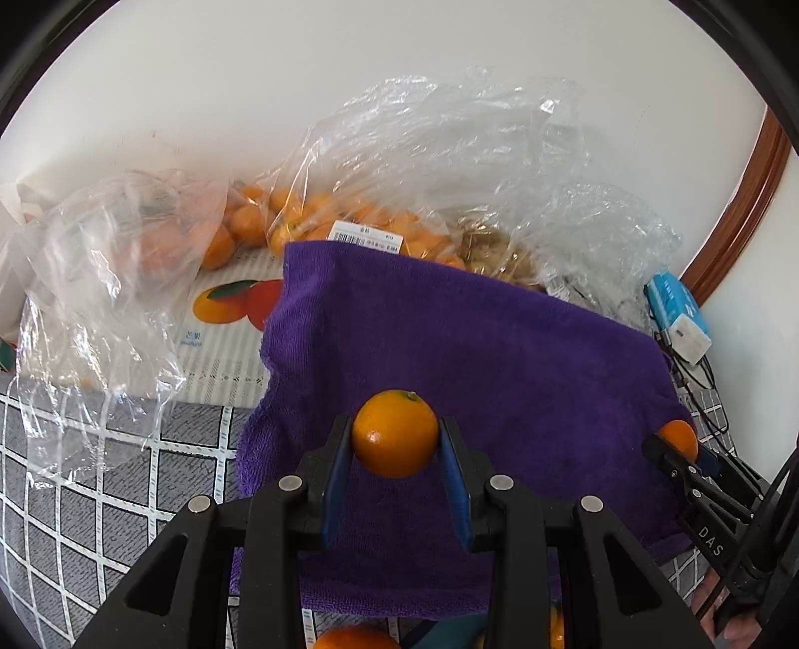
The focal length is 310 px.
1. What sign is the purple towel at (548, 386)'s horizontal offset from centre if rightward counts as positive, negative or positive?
Positive.
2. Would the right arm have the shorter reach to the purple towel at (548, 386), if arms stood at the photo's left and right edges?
Yes.
